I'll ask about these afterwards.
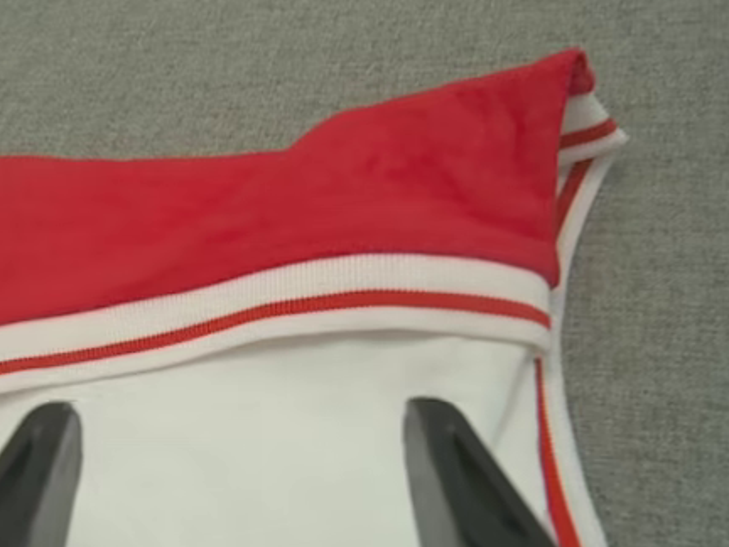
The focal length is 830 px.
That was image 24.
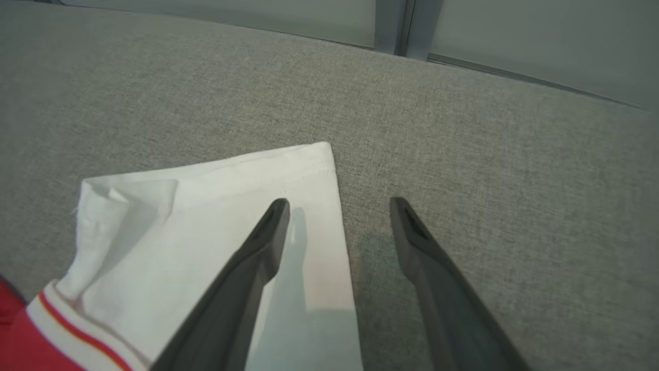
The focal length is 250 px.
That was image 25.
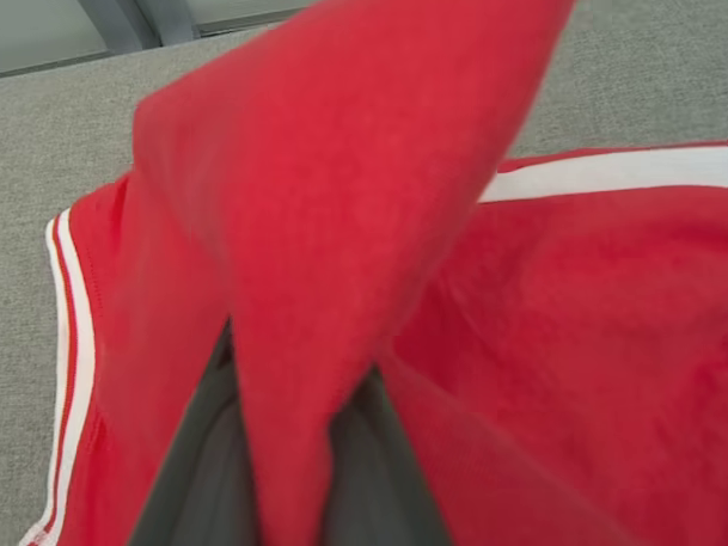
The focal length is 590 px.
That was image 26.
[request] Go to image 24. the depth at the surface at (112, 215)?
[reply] 0.204 m.
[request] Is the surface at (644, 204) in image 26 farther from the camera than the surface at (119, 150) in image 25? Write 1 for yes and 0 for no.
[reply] 1
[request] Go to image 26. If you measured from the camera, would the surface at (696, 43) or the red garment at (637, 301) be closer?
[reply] The red garment at (637, 301).
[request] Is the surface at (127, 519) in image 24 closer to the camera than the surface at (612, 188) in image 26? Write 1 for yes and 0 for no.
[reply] 1
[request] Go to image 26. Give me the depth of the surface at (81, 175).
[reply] 0.261 m.
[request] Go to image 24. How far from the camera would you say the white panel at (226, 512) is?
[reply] 0.152 m.
